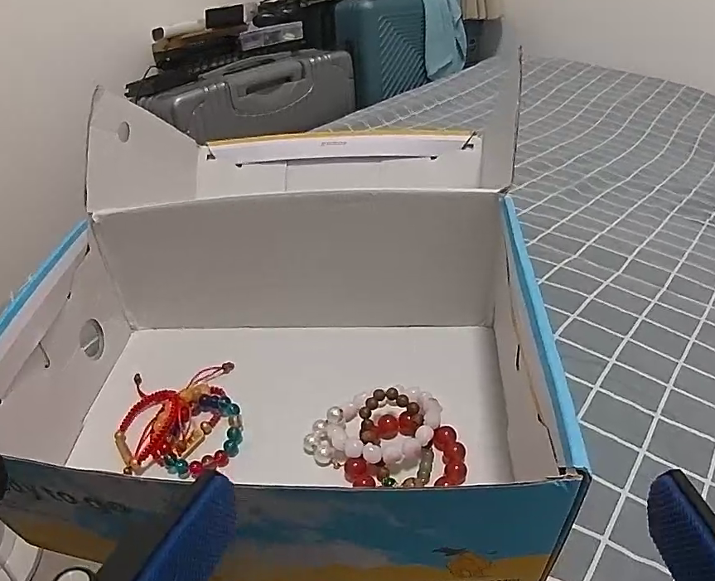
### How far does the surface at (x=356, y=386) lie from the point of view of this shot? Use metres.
0.363

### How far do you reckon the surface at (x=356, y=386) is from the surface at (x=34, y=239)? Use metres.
0.909

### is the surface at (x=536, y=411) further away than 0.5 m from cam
No

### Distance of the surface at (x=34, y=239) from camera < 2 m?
Yes

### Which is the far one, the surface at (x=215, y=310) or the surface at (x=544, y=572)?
surface at (x=215, y=310)

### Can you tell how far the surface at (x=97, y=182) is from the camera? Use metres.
0.399

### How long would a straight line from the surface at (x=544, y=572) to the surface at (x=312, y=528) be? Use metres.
0.115

